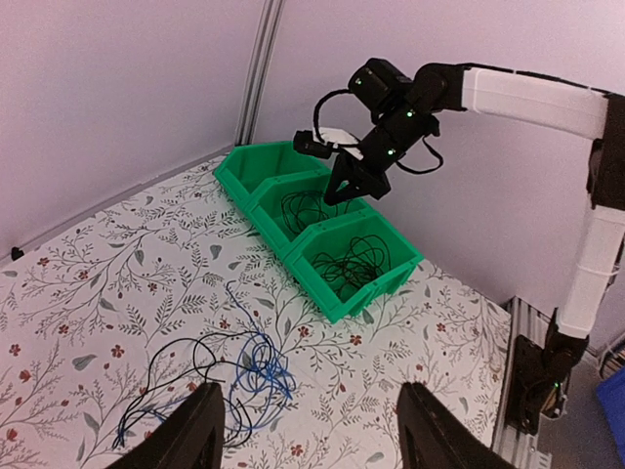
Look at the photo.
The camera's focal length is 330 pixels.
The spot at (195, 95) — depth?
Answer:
~58.9 cm
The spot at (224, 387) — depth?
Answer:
~34.6 cm
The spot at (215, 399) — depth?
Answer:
~9.2 cm
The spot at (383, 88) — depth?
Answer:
~41.7 cm
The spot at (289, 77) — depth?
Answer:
~67.3 cm
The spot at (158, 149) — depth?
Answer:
~58.4 cm
